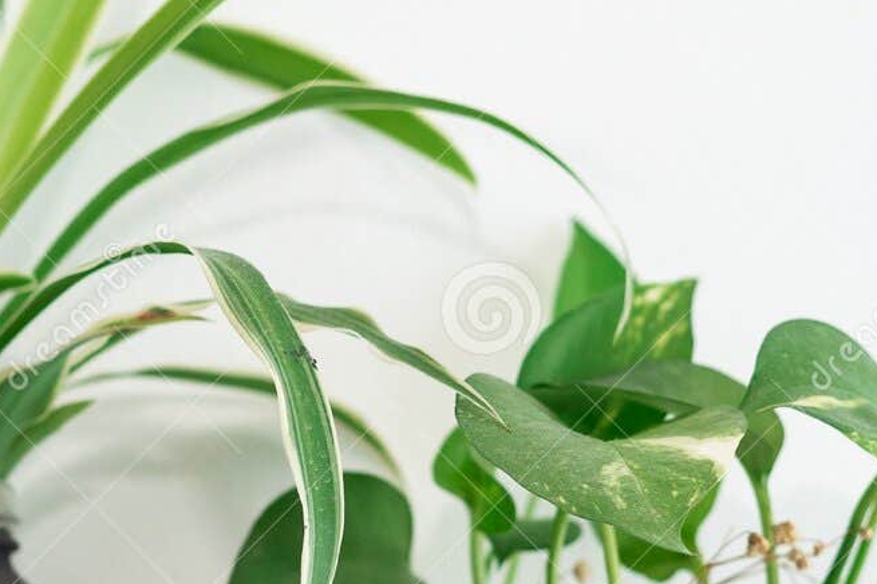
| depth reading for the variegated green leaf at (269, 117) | 616 millimetres |
